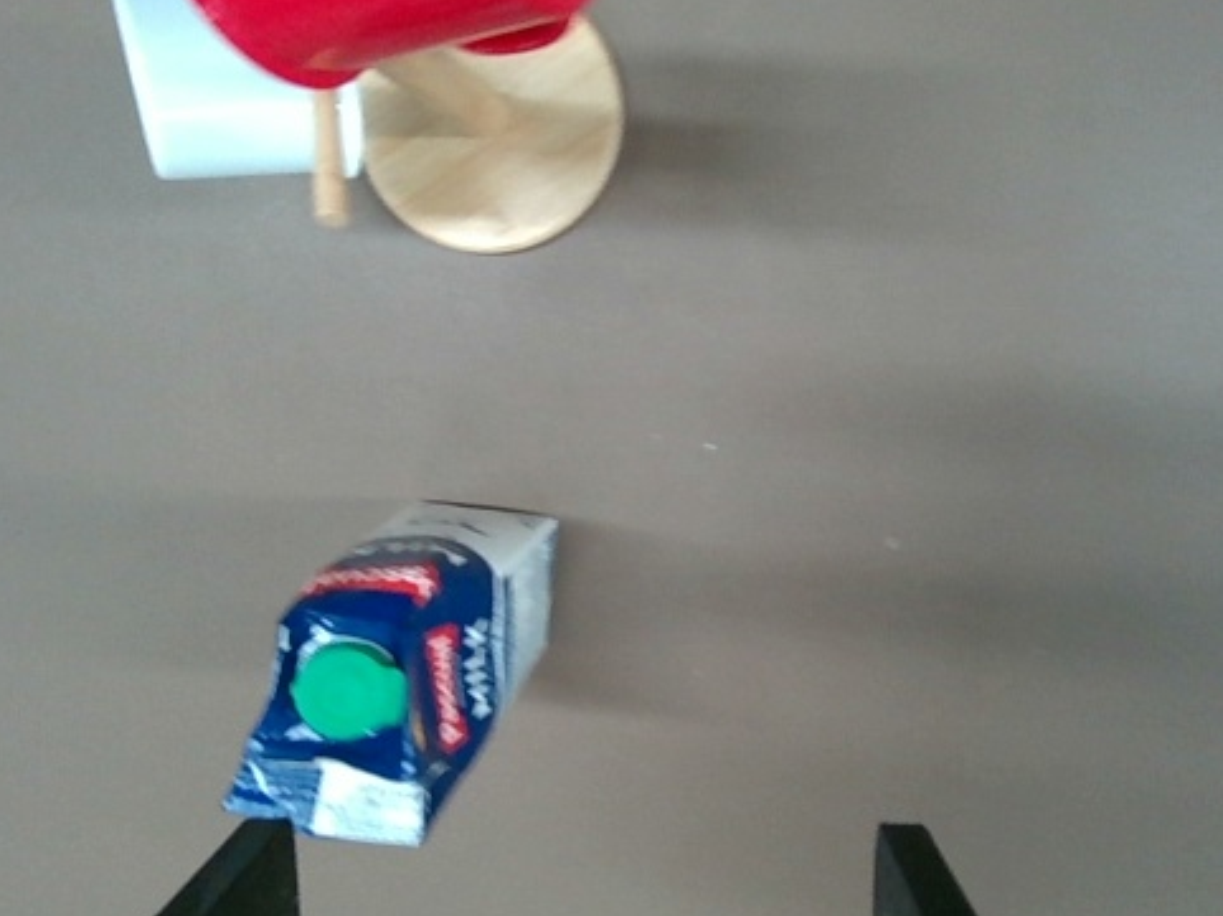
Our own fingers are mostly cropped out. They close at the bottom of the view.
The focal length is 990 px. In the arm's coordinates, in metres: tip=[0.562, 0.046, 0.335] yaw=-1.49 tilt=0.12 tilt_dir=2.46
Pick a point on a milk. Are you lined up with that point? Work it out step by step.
Milk: at (399, 678)
Spot straight below the gripper: (681, 517)
Gap right in the picture ≈ -0.084 m
Gap up in the picture ≈ -0.018 m
Picture right, in the arm's axes = (cos(yaw), sin(yaw)) = (cos(-1.49), sin(-1.49)) = (0.081, -0.997)
Picture up, in the arm's axes = (-sin(yaw), cos(yaw)) = (0.997, 0.081)
Move = gap right · picture right + gap up · picture up = -0.084 · (0.081, -0.997) + (-0.018) · (0.997, 0.081) = (-0.025, 0.082) m
Goal = tip + move = (0.562, 0.046) + (-0.025, 0.082) = (0.537, 0.128) m
Length of the move = √((-0.025)² + 0.082²) = 0.086 m
Lined up (within 0.02 m)? 0.086 ≥ 0.02, so no
